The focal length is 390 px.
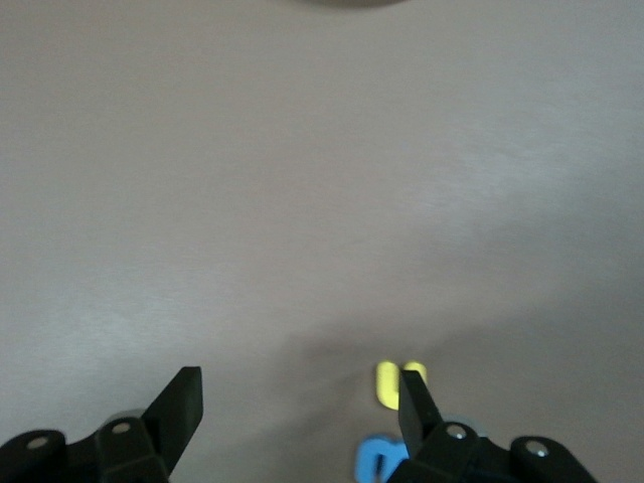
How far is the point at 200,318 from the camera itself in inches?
8.58

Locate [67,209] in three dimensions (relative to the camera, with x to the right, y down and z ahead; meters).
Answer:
(-0.152, -0.021, 0.228)

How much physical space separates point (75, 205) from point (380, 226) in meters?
0.18

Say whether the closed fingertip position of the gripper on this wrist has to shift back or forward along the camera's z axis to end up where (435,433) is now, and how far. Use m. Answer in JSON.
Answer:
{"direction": "back", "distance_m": 0.056}

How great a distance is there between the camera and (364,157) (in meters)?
0.22

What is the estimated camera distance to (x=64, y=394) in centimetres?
21.9

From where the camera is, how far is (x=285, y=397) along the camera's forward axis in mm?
211

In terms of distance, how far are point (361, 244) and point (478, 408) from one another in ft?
0.35

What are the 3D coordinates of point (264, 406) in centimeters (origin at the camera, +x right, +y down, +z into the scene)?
(-3.3, 8.7, 21.2)

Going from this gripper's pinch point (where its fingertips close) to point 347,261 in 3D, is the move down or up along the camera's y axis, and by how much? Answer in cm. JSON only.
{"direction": "up", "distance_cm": 5.4}

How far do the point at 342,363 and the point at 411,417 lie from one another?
0.08 meters

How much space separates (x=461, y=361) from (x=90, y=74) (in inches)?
10.76

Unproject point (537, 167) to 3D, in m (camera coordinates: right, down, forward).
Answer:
(0.118, -0.043, 0.215)

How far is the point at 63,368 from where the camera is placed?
0.22m

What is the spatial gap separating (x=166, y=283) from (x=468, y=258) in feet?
0.56

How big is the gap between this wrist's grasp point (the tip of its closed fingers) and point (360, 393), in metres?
0.06

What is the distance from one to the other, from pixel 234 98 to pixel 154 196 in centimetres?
7.4

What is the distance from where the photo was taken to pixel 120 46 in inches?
9.26

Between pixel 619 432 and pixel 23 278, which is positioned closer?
pixel 619 432

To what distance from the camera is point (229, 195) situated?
0.22 m

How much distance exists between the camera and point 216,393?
21.4 centimetres

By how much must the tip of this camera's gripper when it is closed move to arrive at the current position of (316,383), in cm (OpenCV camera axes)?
(0.6, 1.3, 4.7)

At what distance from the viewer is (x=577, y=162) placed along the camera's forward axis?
0.21m
